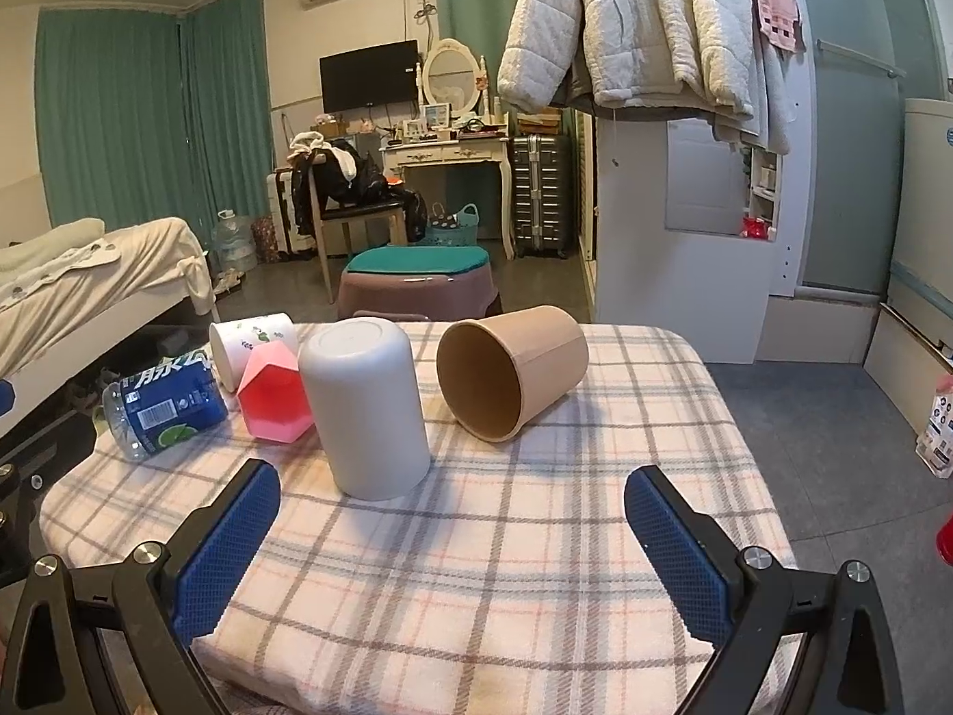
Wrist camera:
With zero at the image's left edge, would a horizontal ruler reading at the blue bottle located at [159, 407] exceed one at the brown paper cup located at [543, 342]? no
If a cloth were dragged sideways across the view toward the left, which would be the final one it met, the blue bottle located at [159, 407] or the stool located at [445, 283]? the blue bottle
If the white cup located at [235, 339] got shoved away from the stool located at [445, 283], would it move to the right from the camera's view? no
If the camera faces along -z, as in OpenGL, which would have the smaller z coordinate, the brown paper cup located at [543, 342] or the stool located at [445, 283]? the stool
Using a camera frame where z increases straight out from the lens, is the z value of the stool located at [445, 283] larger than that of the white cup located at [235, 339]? yes
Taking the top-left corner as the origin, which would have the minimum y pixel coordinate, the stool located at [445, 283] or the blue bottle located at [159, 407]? the stool
